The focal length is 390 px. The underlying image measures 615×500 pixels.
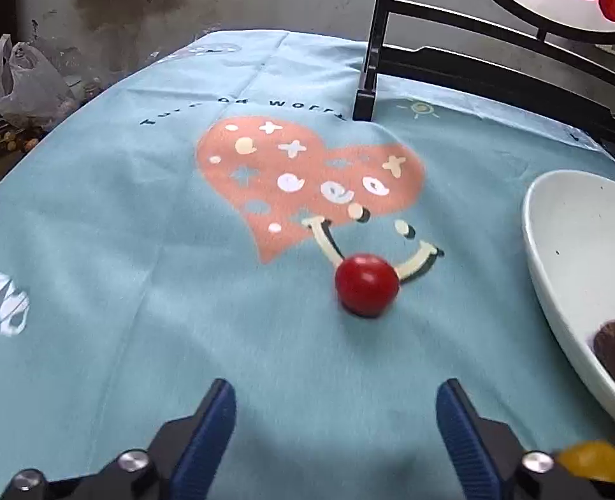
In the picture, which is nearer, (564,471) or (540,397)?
(564,471)

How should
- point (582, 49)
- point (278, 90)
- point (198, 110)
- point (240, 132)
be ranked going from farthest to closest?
1. point (582, 49)
2. point (278, 90)
3. point (198, 110)
4. point (240, 132)

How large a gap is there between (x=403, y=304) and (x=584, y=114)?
1.217 ft

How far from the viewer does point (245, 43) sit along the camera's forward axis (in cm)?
48.7

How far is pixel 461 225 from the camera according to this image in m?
0.23

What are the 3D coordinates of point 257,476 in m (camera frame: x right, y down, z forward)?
(-0.019, 0.082, 0.125)

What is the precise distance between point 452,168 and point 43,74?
0.97 meters

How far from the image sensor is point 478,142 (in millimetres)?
320

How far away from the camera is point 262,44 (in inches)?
19.20

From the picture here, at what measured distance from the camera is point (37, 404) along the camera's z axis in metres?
0.13

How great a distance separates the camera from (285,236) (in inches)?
8.37

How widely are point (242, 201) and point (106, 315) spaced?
101mm

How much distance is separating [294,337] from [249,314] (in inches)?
0.92

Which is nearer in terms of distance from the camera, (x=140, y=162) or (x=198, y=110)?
(x=140, y=162)

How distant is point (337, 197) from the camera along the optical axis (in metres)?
0.24

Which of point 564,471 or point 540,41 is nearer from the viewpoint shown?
point 564,471

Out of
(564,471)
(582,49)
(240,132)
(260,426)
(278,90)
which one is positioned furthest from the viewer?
(582,49)

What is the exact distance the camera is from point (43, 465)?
0.11 metres

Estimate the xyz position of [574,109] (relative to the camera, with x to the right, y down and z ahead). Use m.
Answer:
(0.302, -0.171, 0.355)

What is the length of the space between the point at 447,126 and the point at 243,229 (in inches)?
9.20

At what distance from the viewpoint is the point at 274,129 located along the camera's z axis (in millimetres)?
283

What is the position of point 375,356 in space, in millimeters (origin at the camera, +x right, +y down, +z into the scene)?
(30, 47, 167)
